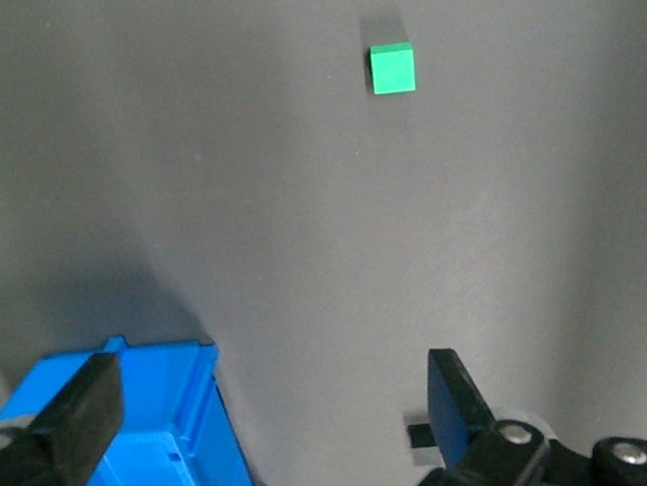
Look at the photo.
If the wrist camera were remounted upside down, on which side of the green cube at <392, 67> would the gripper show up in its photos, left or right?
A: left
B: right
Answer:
B
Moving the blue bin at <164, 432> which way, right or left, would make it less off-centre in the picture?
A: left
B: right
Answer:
B
